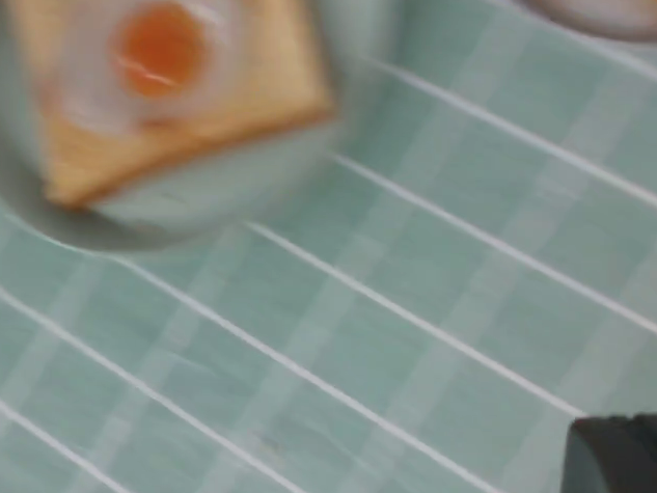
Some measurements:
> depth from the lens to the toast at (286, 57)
35.9 cm
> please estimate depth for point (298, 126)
36.9 cm
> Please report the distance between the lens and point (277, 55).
36.0 cm
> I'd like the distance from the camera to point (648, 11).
34.3 cm
